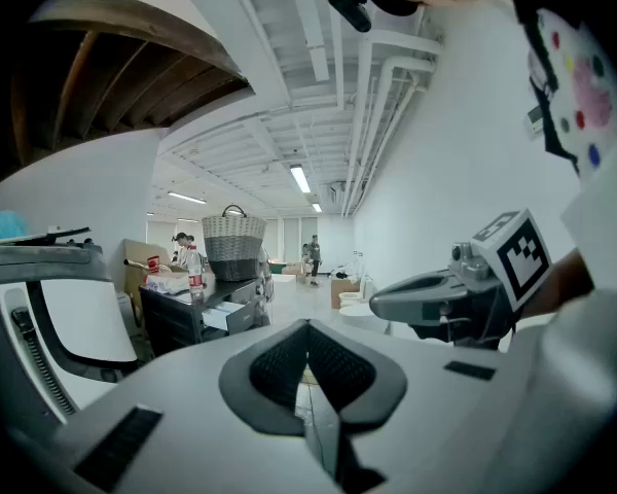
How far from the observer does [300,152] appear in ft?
7.573

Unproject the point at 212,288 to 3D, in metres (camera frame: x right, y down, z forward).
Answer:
(-0.500, 0.221, 0.717)

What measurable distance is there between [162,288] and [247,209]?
4.574 m

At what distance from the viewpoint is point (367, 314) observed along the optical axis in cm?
184.8

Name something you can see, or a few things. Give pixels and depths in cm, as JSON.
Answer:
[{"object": "basket", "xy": [233, 245], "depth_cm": 87.4}]

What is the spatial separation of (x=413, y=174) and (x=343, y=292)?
2.355 metres

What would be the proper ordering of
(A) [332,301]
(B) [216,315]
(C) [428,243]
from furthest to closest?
(A) [332,301] > (C) [428,243] > (B) [216,315]

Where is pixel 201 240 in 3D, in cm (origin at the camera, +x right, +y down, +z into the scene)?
(-331.5, -19.4, 419.0)

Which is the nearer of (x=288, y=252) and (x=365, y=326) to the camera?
(x=365, y=326)

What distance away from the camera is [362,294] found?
2.616 m

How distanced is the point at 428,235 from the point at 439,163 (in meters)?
0.540

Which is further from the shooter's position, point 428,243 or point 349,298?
point 349,298

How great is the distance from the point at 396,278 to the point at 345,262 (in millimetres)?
3002

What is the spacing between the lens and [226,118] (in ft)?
3.902

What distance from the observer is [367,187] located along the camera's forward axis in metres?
2.860

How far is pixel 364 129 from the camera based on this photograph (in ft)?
4.403

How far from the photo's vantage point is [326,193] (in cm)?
421.3

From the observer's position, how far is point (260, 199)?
14.793 ft
